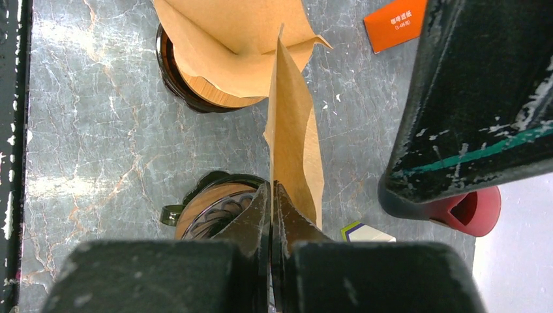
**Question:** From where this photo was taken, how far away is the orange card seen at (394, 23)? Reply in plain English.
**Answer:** The camera is separated from the orange card seen at (394, 23) by 36.1 cm.

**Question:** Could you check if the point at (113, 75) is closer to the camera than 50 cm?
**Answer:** yes

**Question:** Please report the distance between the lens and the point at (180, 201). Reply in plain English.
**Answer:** The depth of the point at (180, 201) is 32.9 cm.

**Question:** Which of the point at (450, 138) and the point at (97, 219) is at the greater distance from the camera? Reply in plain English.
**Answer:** Between the point at (450, 138) and the point at (97, 219), the greater distance from the camera belongs to the point at (97, 219).

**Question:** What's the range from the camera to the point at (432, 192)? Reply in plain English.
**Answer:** The point at (432, 192) lies at roughly 7.8 cm from the camera.

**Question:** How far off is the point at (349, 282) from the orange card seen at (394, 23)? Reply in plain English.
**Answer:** The distance from the orange card seen at (394, 23) to the point at (349, 282) is 40.6 cm.

